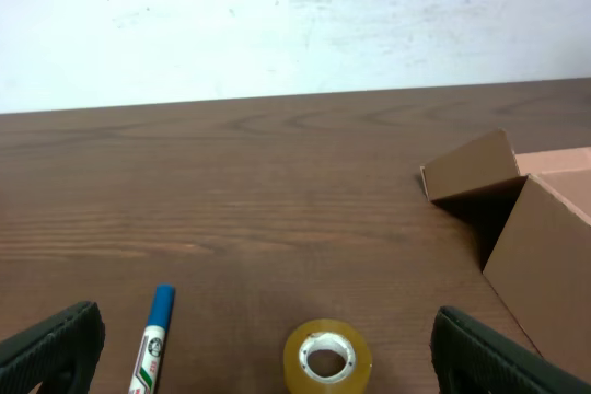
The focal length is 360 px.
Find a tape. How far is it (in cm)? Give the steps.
Location: (325, 334)
Opposite edges: (284, 356), (371, 356)
Size in pixels = 371 - 284 = 87 px
True size: about 5.6 cm
Distance from the camera = focal length * true size / size in pixels = 360 * 5.6 / 87 = 23.2 cm
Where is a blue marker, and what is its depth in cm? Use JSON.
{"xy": [160, 317], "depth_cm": 26.2}
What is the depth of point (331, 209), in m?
0.367
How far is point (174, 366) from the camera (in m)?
0.247
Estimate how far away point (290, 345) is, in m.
0.234
